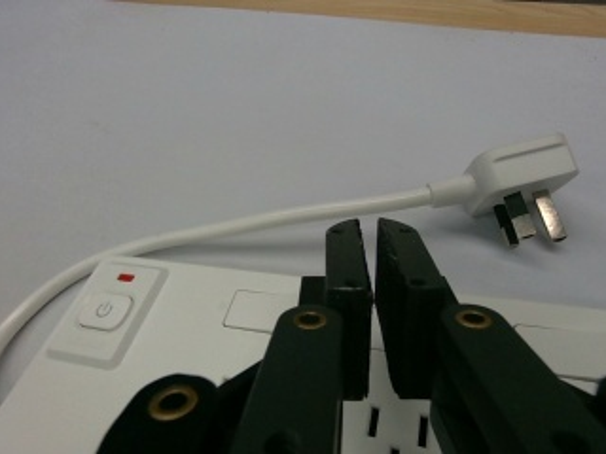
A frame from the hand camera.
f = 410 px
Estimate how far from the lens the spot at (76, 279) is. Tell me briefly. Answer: The spot at (76, 279) lies at roughly 19.1 centimeters from the camera.
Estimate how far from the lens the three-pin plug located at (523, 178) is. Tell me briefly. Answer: The three-pin plug located at (523, 178) lies at roughly 14.2 centimeters from the camera.
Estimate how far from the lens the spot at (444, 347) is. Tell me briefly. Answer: The spot at (444, 347) lies at roughly 6.7 centimeters from the camera.
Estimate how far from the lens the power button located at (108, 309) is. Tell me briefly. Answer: The power button located at (108, 309) lies at roughly 14.6 centimeters from the camera.
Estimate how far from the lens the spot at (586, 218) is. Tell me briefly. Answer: The spot at (586, 218) lies at roughly 16.0 centimeters from the camera.
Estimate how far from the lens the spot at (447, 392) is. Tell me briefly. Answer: The spot at (447, 392) lies at roughly 6.8 centimeters from the camera.
